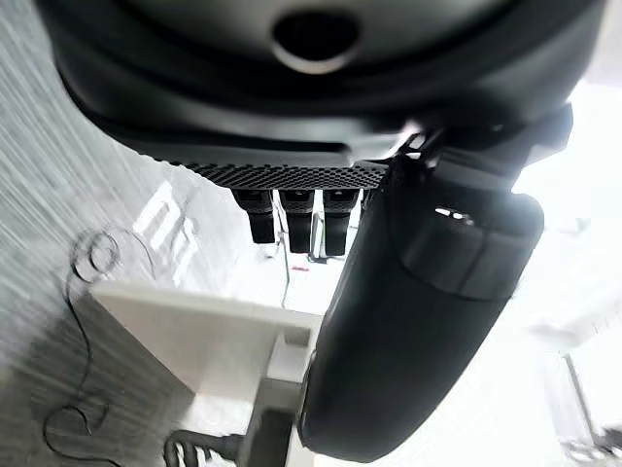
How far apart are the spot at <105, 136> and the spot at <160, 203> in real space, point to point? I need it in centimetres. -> Roughly 31.9 cm
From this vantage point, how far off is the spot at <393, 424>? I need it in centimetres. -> Roughly 7.9 cm
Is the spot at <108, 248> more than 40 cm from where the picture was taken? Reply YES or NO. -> YES
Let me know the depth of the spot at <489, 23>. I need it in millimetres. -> Roughly 43 mm
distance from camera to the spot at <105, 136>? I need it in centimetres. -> Roughly 85.2 cm
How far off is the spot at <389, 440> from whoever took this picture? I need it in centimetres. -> Roughly 8.4 cm
